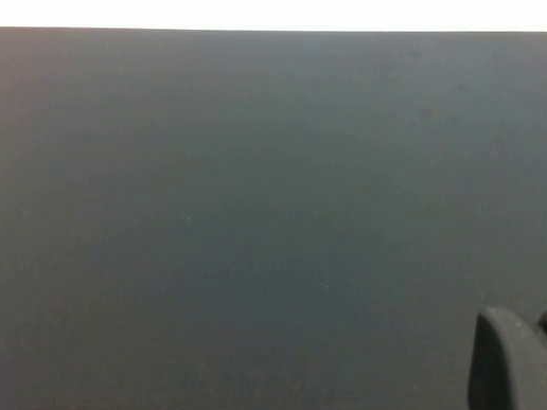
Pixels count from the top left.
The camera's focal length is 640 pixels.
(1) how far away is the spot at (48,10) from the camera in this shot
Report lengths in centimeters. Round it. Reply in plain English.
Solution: The photo places the spot at (48,10) at a depth of 61 centimeters.
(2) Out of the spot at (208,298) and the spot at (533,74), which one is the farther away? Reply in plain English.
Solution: Comparing how far the spot at (208,298) and the spot at (533,74) are from the camera, the farther is the spot at (533,74).
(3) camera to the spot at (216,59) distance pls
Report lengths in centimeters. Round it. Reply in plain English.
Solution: The camera's distance to the spot at (216,59) comes out to 52 centimeters.
